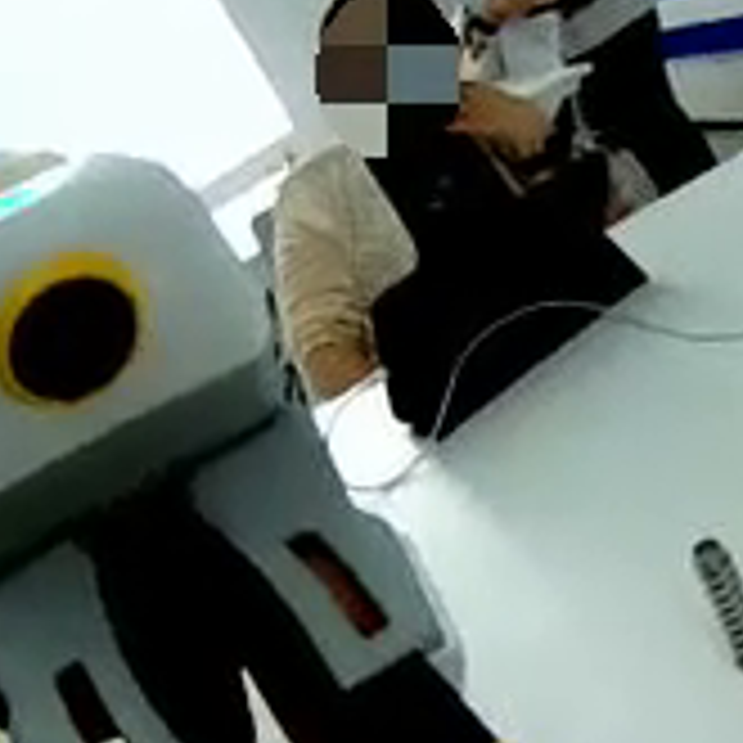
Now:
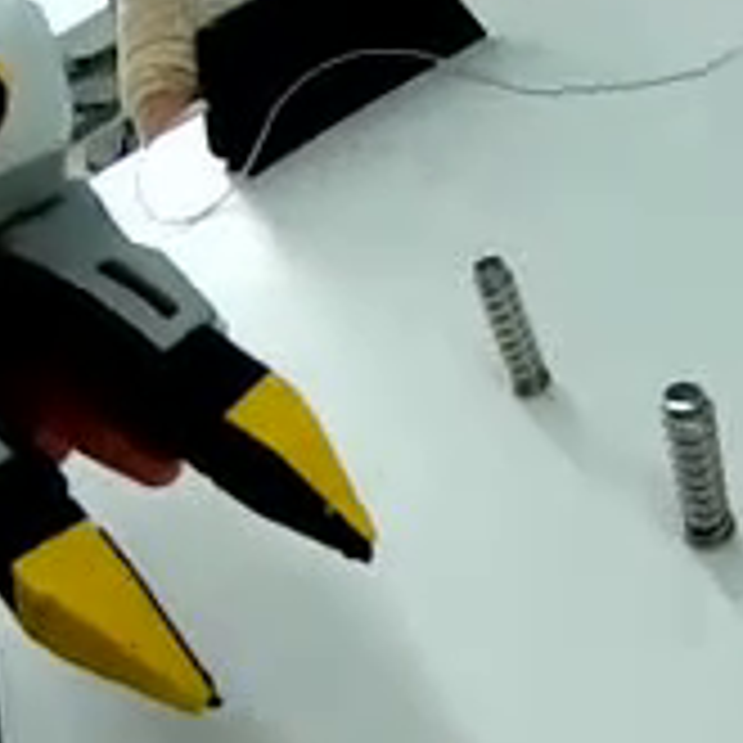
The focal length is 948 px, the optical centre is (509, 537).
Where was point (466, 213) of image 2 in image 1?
[664, 479]
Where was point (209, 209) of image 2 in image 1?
[401, 476]
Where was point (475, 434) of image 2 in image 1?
[702, 710]
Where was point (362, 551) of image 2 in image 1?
moved
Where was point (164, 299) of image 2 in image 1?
moved
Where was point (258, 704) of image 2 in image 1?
out of view
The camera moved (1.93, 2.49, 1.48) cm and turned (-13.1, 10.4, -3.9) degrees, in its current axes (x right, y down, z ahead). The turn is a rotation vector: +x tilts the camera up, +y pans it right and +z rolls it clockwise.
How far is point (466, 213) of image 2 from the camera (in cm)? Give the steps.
Same point in image 1: (664, 479)
Lens distortion: too large to triangulate
Estimated depth ≈ 48.1 cm
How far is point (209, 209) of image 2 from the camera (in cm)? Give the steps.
Same point in image 1: (401, 476)
Lens distortion: too large to triangulate
Estimated depth ≈ 60.0 cm
